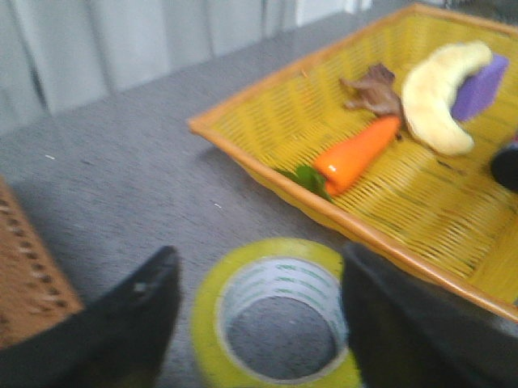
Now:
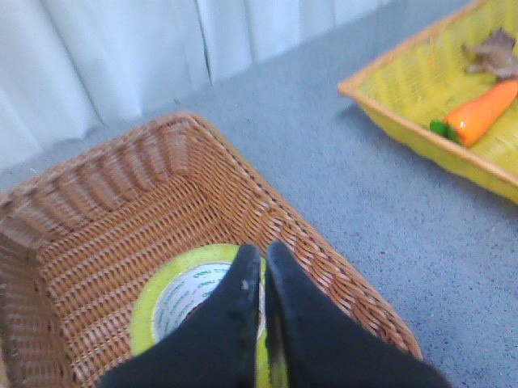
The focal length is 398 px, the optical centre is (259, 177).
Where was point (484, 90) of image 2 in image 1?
[361, 128]
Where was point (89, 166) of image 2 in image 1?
out of view
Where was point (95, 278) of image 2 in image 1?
out of view
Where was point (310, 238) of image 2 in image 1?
hidden
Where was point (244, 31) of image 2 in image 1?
[90, 53]
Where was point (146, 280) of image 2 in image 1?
out of view
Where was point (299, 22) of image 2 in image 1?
[165, 47]
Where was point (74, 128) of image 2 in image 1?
out of view
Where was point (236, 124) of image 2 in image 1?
[68, 166]
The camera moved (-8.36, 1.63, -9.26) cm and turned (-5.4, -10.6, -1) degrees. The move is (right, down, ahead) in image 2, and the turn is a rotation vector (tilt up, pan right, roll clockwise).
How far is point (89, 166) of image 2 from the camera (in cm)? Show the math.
Same point in image 1: out of view, so can't triangulate
Estimated depth: about 40.4 cm
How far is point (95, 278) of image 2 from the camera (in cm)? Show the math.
Same point in image 1: out of view, so can't triangulate
Estimated depth: about 36.4 cm
